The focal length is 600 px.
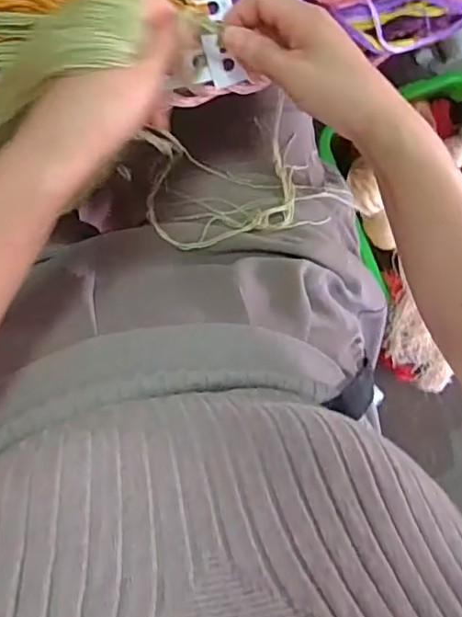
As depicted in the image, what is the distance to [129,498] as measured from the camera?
0.282 meters

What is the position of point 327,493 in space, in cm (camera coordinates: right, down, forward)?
(4.4, 8.1, 28.8)

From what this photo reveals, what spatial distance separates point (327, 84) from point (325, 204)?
0.216m

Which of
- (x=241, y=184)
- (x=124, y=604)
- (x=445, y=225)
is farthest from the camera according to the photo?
(x=241, y=184)

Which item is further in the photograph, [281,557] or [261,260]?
[261,260]

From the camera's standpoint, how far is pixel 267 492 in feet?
0.946

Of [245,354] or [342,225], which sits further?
[342,225]

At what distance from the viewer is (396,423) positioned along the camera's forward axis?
3.877ft

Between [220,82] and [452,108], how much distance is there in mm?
682

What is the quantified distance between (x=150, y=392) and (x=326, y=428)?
12.6cm

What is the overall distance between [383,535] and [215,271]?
262 mm

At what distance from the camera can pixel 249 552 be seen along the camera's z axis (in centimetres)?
26.1

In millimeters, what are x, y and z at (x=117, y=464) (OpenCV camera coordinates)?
(-54, 71, 302)

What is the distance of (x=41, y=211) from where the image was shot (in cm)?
32.2

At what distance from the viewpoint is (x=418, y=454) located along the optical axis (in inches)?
45.65

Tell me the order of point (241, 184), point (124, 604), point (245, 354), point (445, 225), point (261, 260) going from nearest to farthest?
point (124, 604), point (445, 225), point (245, 354), point (261, 260), point (241, 184)

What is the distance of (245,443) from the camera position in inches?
12.46

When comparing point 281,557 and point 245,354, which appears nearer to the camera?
point 281,557

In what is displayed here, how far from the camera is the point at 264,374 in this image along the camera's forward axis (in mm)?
423

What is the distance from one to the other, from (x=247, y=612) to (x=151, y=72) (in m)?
0.270

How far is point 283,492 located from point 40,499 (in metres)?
0.107

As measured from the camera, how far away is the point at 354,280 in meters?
0.554

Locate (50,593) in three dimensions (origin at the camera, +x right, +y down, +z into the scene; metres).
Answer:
(-0.065, 0.101, 0.242)
